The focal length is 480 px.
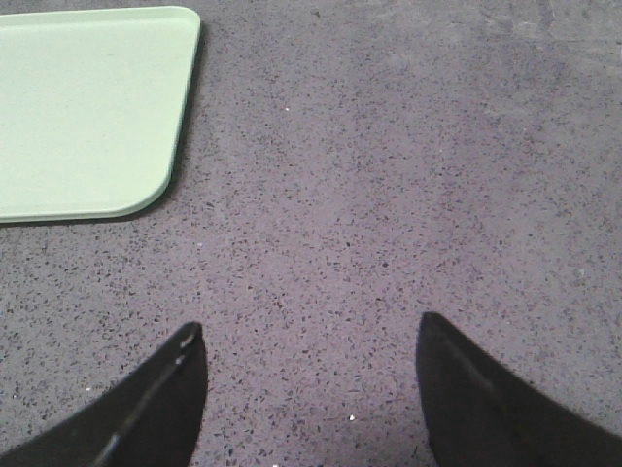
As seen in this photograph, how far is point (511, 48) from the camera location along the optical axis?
0.428 m

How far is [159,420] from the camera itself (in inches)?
3.19

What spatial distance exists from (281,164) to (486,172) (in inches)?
5.66

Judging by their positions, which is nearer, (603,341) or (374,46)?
(603,341)

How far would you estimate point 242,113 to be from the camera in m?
0.386

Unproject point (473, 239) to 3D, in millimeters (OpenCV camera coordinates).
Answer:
(103, 11, 298)

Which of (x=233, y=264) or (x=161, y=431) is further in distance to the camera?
(x=233, y=264)

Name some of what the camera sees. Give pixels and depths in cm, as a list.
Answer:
- tray (87, 117): 38.8 cm

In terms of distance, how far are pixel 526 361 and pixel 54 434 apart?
0.773ft

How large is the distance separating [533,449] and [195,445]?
6.7 cm

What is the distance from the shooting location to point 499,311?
26.6 centimetres

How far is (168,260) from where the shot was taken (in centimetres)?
29.8

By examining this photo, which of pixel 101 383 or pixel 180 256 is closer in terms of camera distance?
pixel 101 383

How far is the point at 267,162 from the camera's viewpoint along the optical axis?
1.145 ft

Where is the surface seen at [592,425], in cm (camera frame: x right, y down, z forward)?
(4.1, 2.9, 7.0)

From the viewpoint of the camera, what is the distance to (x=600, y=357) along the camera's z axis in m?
0.248

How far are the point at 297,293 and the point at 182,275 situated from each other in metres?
0.072

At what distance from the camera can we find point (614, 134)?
35.2cm
